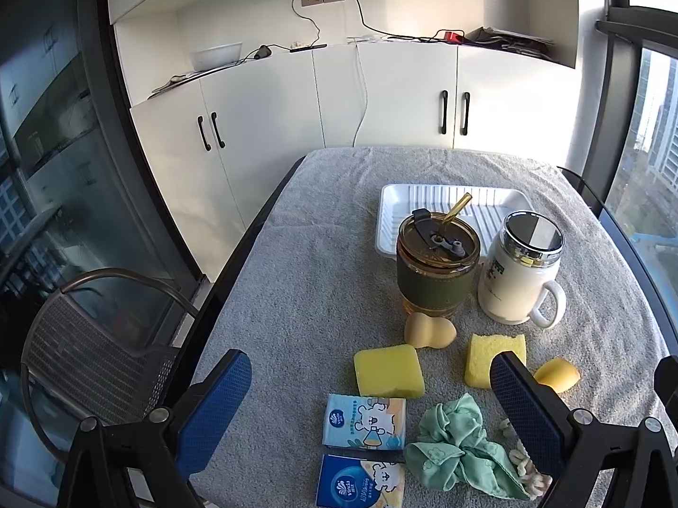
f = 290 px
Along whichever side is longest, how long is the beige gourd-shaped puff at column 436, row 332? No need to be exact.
It comes to about 6 cm.
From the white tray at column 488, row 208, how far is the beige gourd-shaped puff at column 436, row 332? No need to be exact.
~31 cm
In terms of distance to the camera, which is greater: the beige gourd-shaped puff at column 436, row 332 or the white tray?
The white tray is farther.
